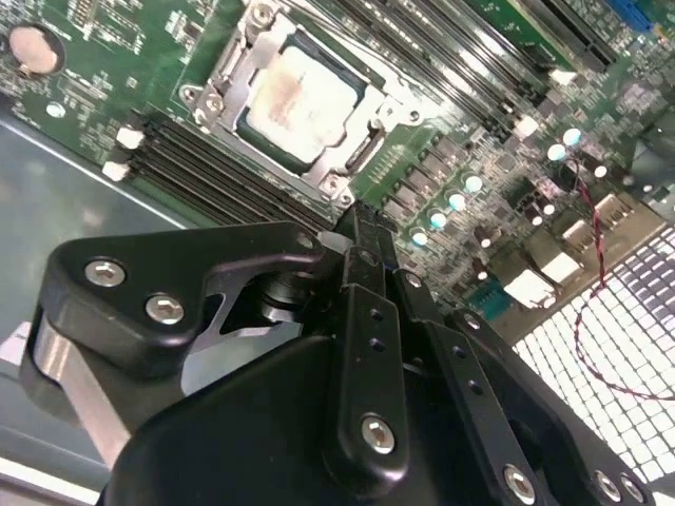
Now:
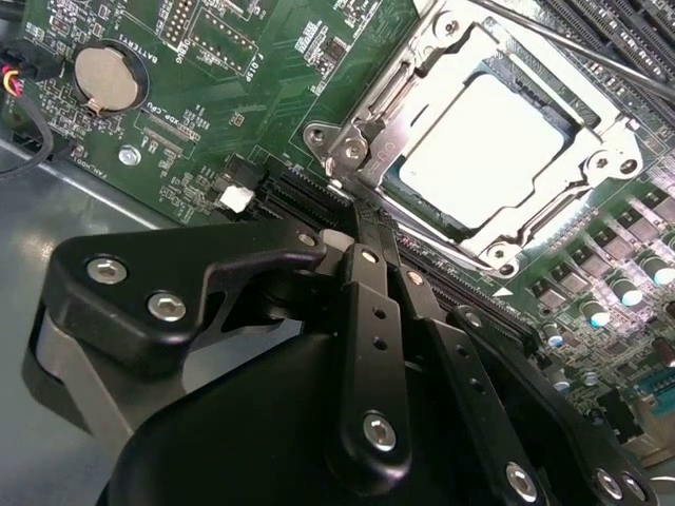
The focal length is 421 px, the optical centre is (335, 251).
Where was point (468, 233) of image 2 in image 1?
[306, 167]
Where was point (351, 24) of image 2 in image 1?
[202, 13]
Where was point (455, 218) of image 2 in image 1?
[294, 155]
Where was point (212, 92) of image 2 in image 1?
[111, 61]
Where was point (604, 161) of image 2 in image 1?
[391, 110]
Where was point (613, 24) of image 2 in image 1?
[377, 13]
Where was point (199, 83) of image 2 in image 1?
[102, 55]
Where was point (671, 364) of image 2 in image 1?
[479, 276]
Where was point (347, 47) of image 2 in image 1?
[201, 29]
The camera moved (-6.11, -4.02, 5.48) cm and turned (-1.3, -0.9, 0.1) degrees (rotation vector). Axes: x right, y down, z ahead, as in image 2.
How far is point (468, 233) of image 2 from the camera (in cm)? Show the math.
Match in image 1: (306, 167)
Lens distortion: small
Corrected for the turn = (306, 167) rotated by (1.3, 0.9, -0.1) degrees = (312, 157)
Shift in x = 312 - 468 = -156 px
Pixels from centre = 312 - 335 = -23 px
Depth = (focal length * move right - pixels from centre * move ahead) / shift = (421 * (-6.11) - (-23) * 5.48) / (-156) = (-2572.31 - (-126.04)) / (-156) = -2446.27 / (-156) = 15.7 cm
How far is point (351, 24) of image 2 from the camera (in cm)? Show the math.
Match in image 1: (202, 13)
Lens distortion: small
Corrected for the turn = (202, 13) rotated by (1.3, 0.9, -0.1) degrees = (207, 2)
Shift in x = 207 - 351 = -144 px
Pixels from centre = 207 - 335 = -128 px
Depth = (focal length * move right - pixels from centre * move ahead) / shift = (421 * (-6.11) - (-128) * 5.48) / (-144) = (-2572.31 - (-701.44)) / (-144) = -1870.87 / (-144) = 13.0 cm
